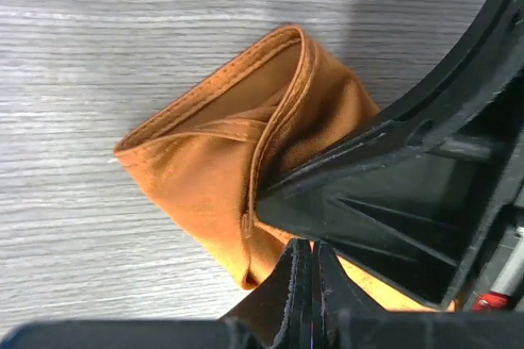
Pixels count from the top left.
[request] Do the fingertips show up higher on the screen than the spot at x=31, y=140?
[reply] no
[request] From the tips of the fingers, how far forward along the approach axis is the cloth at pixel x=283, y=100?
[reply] 37 mm
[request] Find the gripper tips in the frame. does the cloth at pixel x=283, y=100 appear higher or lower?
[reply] higher
